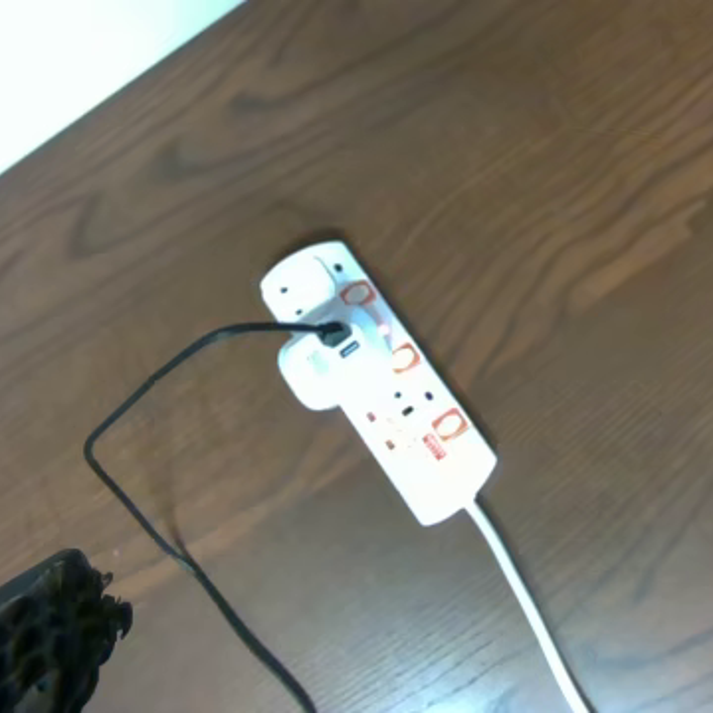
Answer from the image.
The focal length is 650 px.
[request] Compute the distance along the gripper's forward axis from the finger tips to the socket.
[reply] roughly 29.9 centimetres
[request] What side-to-side motion aligns the claw with the socket?
[reply] left 2.6 centimetres
